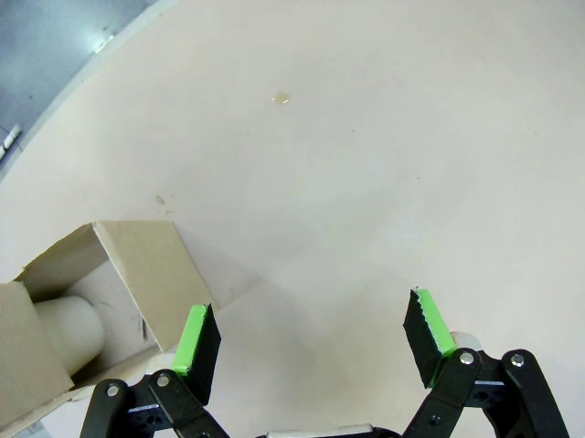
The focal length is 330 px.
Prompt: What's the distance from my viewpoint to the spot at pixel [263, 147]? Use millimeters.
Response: The spot at pixel [263, 147] sits about 248 millimeters away.

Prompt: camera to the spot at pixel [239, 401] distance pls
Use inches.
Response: That's 9.5 inches.

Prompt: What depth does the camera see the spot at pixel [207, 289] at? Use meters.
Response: Maybe 0.249 meters.

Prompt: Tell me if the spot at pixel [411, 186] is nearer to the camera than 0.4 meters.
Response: Yep.

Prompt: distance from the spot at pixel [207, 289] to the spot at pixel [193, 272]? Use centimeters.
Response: The distance is about 1.8 centimeters.

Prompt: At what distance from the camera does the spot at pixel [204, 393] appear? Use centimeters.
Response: About 10.6 centimeters.

